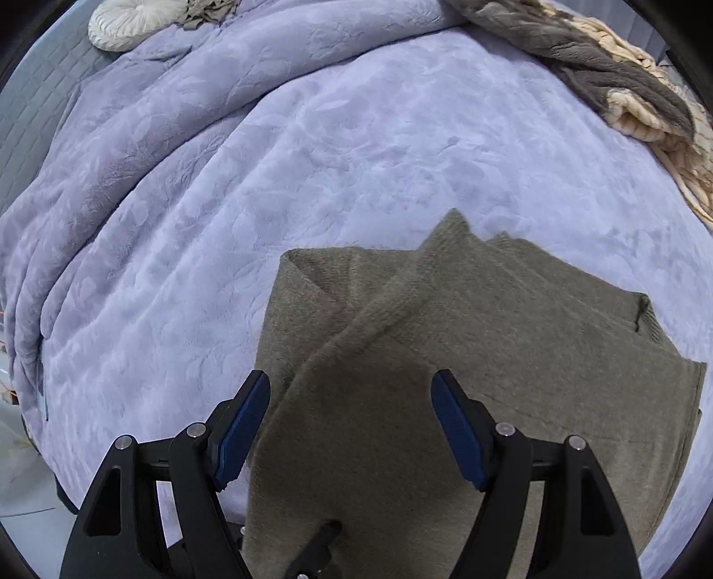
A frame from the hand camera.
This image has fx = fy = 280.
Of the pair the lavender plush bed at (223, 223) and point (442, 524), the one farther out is the lavender plush bed at (223, 223).
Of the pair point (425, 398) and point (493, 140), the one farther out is point (493, 140).
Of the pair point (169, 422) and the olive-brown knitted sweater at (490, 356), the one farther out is point (169, 422).
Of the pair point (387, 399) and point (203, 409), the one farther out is point (203, 409).
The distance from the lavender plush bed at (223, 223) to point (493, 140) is 22.2 cm.
